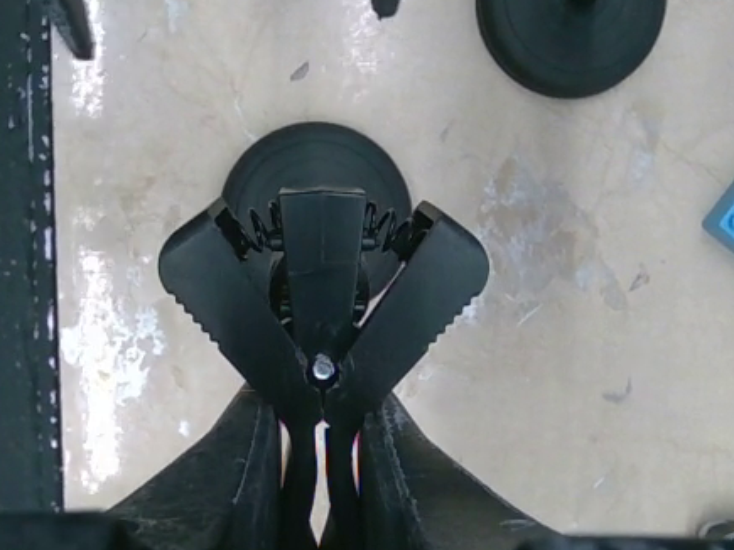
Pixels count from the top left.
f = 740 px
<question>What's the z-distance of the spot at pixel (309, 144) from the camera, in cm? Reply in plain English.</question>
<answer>Looking through the camera, the spot at pixel (309, 144) is about 41.5 cm away.</answer>
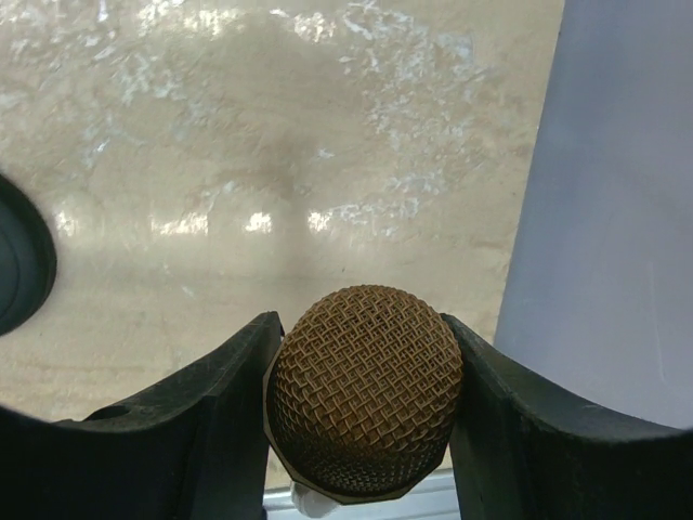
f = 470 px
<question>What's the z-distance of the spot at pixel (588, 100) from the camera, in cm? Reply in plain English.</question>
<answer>Looking through the camera, the spot at pixel (588, 100) is about 27.2 cm away.</answer>
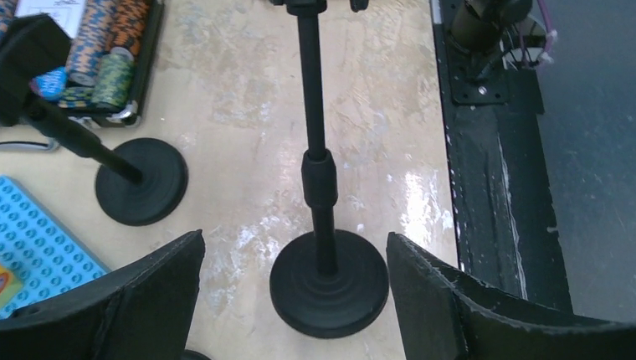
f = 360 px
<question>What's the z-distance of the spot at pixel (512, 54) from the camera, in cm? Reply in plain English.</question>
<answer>Looking through the camera, the spot at pixel (512, 54) is about 47.5 cm away.</answer>
